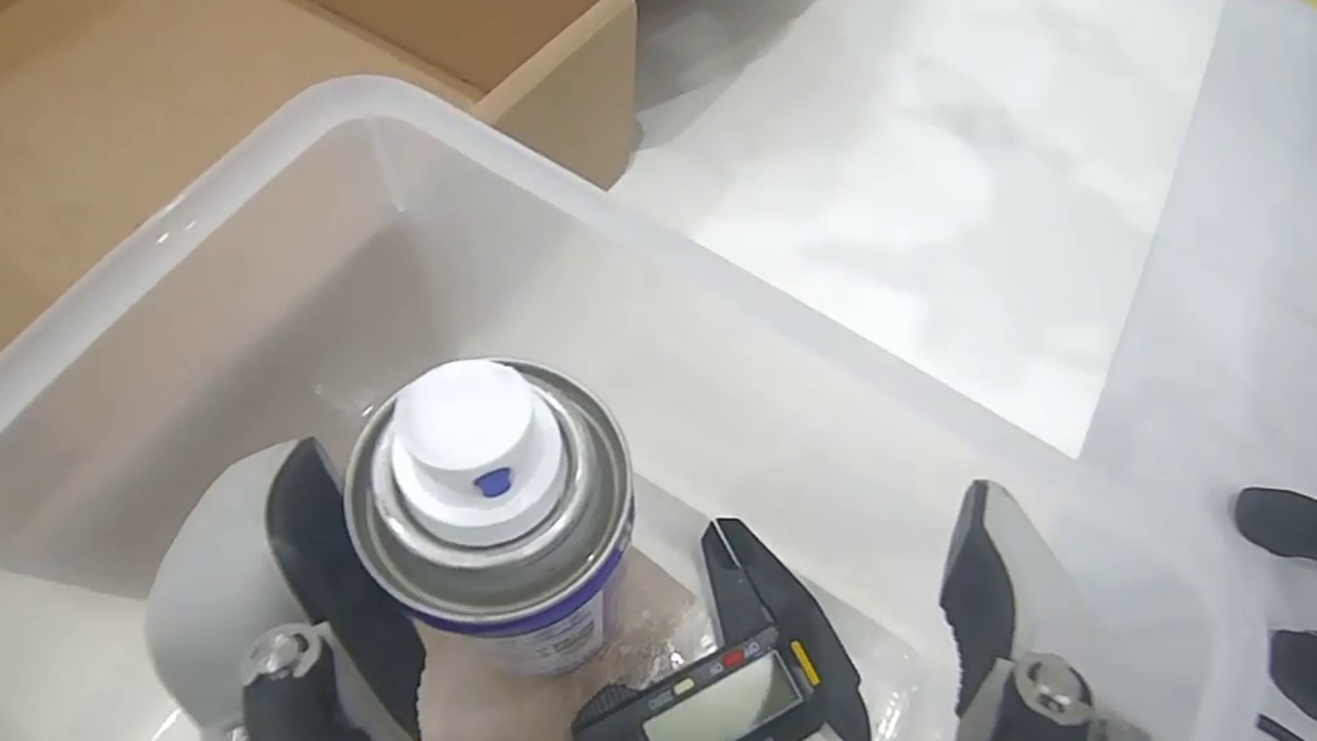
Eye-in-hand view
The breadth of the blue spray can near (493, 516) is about 5 cm.
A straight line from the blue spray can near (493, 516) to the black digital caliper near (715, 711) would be 10 cm long.
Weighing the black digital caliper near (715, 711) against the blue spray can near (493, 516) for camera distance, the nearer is the blue spray can.
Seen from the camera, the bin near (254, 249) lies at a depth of 12 cm.
